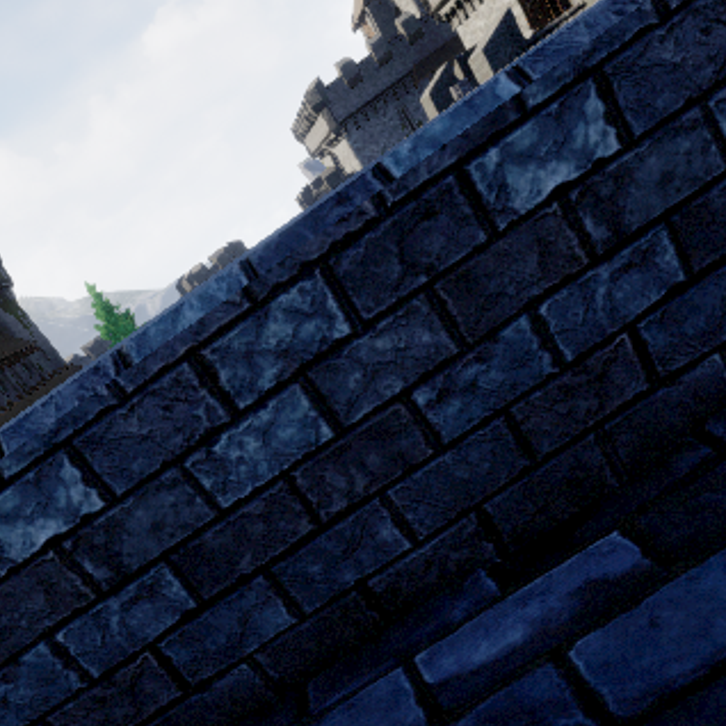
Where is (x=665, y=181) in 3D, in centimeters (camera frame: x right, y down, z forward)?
(72, -41, 187)

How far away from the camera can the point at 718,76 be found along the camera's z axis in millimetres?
1848

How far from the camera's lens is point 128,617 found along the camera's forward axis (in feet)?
5.99

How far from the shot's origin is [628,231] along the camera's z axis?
1.87 meters

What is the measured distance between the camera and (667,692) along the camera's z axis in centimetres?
128

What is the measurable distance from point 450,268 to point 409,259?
0.10m

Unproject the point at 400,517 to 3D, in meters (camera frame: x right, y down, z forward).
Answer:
(0.10, 0.42, 1.90)

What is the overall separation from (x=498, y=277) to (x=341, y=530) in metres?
0.75

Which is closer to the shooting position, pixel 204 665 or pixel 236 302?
pixel 236 302

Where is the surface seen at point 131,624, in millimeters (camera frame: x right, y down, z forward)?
(-616, 696, 1828)

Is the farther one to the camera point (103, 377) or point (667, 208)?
point (667, 208)

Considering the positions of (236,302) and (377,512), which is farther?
(377,512)

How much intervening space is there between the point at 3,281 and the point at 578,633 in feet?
211

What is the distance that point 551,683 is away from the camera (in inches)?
56.1

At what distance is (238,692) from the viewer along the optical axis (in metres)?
1.90

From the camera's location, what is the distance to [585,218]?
6.07ft

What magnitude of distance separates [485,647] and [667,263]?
1044mm

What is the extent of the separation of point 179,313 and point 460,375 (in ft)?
2.30

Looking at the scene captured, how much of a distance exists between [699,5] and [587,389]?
2.86 feet

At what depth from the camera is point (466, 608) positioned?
184 cm

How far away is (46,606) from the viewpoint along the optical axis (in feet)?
5.86
